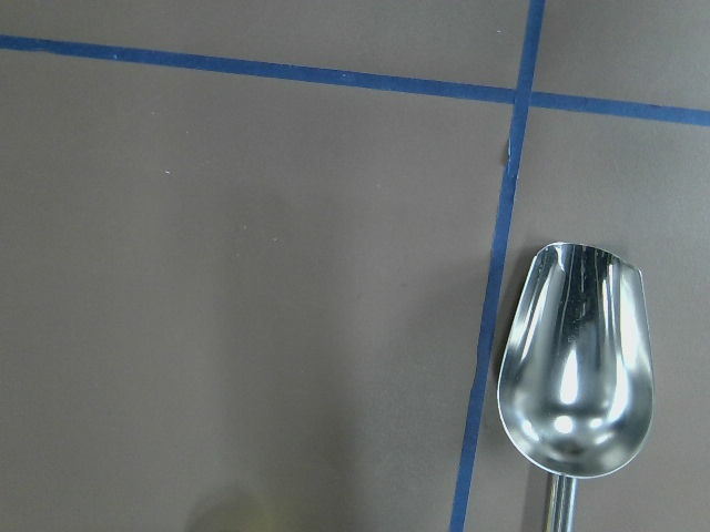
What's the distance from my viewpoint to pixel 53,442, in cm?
38.9 cm
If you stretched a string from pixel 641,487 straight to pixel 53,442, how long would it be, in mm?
434 mm
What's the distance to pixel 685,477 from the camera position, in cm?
36.0 cm
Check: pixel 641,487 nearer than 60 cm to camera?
yes
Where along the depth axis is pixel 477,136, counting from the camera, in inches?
13.8 in
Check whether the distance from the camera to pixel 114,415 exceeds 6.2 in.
yes
